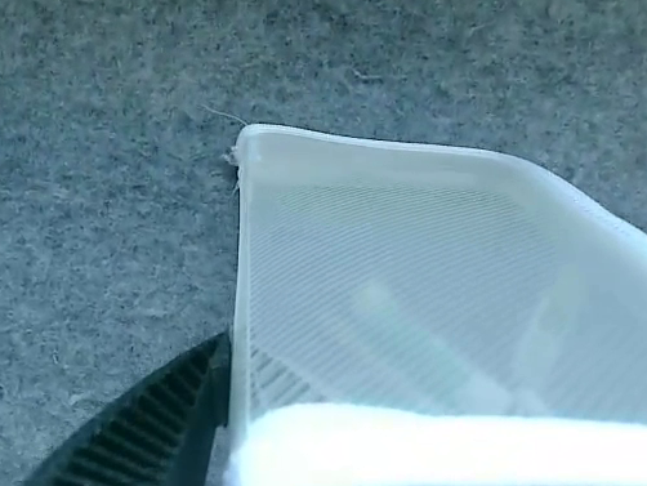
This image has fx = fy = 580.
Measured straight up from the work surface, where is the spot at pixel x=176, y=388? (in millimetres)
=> 153
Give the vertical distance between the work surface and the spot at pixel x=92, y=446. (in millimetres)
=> 175
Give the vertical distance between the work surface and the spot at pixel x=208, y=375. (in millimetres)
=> 147
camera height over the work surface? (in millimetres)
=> 271
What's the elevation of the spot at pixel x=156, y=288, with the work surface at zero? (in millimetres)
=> 0
